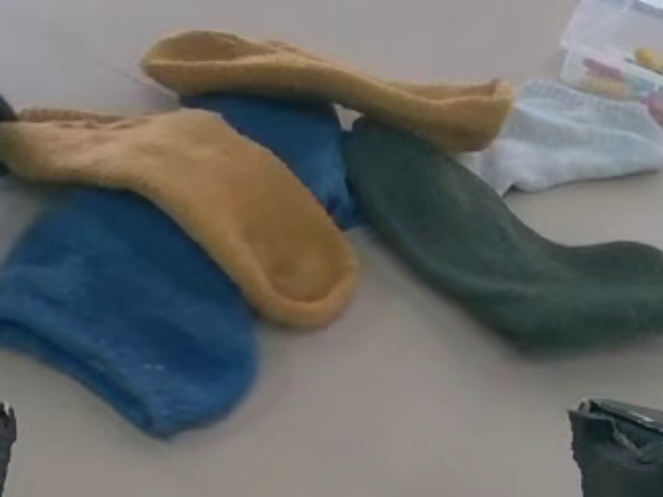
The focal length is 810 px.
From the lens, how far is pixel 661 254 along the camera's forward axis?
1.118 feet

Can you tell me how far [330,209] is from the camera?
0.341m

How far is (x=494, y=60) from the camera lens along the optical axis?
1.762 ft

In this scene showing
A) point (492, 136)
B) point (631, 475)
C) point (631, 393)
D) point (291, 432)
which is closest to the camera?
point (631, 475)

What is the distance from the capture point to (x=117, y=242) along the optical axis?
28.2 centimetres

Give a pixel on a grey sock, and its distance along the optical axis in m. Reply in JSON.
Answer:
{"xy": [567, 136], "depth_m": 0.436}

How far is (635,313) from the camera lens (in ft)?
1.039

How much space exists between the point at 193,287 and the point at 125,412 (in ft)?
0.180

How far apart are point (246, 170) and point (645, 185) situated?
0.748 feet

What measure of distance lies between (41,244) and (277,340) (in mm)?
90

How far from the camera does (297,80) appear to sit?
1.235ft

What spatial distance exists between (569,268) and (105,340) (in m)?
0.183

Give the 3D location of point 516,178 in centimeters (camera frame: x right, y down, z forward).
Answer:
(8.2, -3.0, 38.9)

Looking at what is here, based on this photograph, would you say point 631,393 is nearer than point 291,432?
No

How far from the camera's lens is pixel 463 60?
1.731 ft

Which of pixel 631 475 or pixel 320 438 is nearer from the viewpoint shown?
pixel 631 475

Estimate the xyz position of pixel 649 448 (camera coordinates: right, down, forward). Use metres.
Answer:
(0.033, 0.021, 0.088)

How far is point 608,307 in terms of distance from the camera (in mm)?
316
